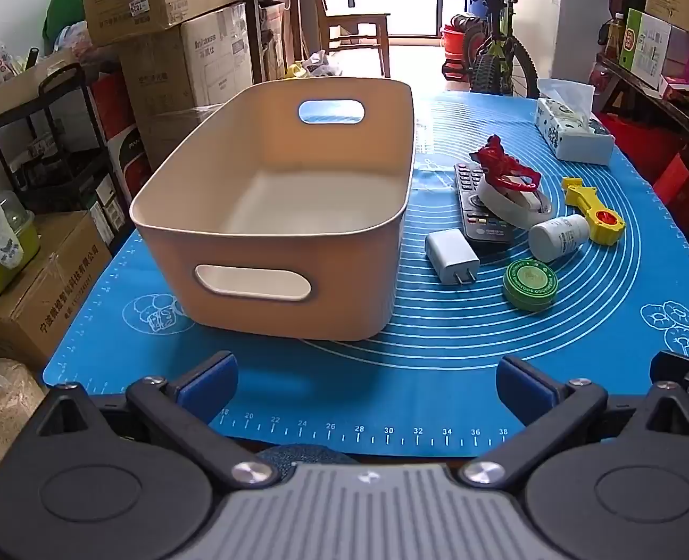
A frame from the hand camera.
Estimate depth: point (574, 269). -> It's roughly 34.4 centimeters from the lens.
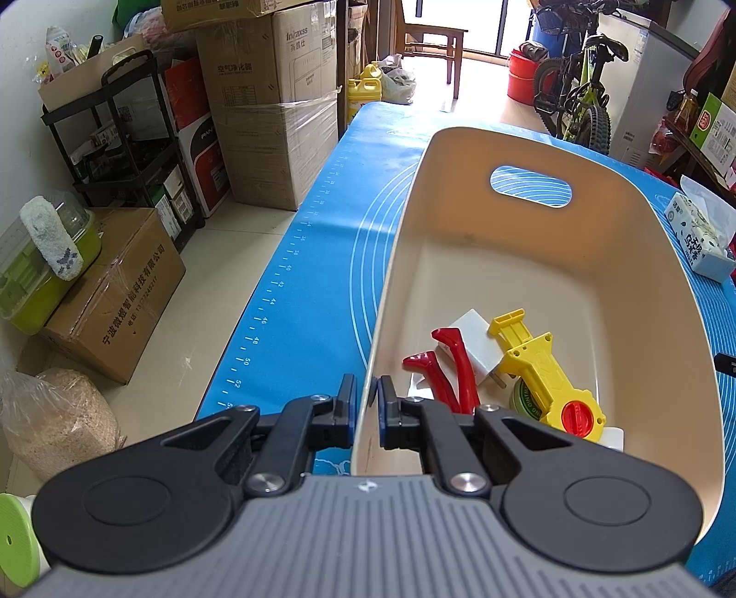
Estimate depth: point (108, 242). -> It's roughly 65.6 centimeters from the lens.
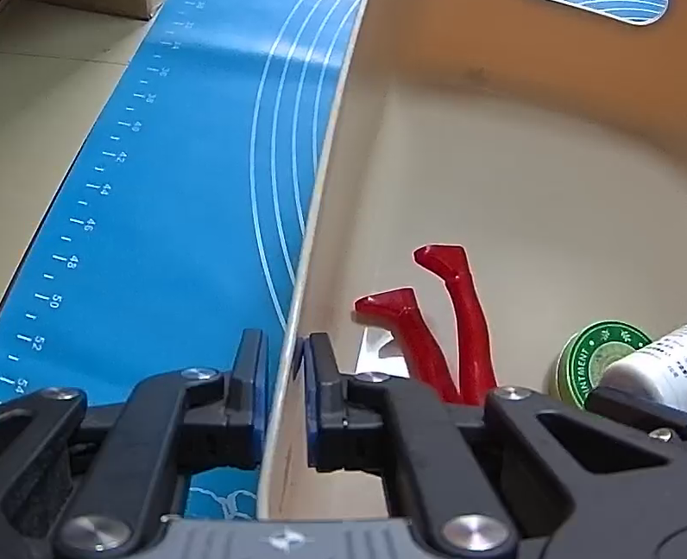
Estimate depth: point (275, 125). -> It's roughly 30.3 centimeters from the lens.
